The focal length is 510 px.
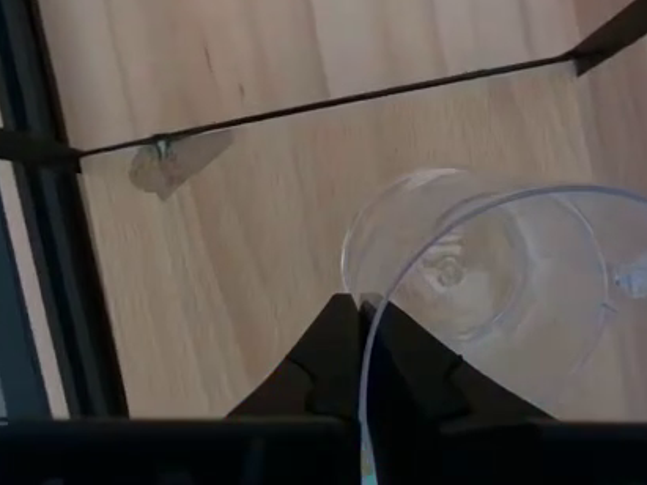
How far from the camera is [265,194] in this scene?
8.05 inches

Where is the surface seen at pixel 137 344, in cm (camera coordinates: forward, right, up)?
(21.3, -7.8, -4.3)

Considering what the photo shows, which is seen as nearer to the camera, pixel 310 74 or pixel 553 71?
pixel 553 71

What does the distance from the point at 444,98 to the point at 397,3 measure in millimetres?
71

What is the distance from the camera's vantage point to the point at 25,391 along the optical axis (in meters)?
0.63

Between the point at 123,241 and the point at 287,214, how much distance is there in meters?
0.07

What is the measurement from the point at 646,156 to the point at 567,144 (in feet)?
0.22

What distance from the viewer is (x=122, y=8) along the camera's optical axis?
9.71 inches

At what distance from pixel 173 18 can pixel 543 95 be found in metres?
0.17

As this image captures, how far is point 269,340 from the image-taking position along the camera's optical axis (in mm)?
208

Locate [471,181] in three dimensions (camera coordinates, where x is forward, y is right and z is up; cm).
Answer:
(19.9, 5.8, 2.4)

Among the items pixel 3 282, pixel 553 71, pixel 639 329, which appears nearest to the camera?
pixel 553 71

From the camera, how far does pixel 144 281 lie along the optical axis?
0.21 meters

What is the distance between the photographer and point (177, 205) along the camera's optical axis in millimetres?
208

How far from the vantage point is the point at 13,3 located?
0.788 ft

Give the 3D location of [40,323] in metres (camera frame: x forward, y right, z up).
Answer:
(0.249, -0.140, -0.040)

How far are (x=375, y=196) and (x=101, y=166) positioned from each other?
0.11m

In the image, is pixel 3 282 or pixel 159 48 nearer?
pixel 159 48

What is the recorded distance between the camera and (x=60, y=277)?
23.9 centimetres

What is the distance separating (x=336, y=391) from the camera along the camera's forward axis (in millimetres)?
65

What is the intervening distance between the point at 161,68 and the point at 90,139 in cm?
5.0

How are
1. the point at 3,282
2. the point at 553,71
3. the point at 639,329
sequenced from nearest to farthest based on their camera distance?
1. the point at 553,71
2. the point at 639,329
3. the point at 3,282

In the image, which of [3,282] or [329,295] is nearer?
[329,295]
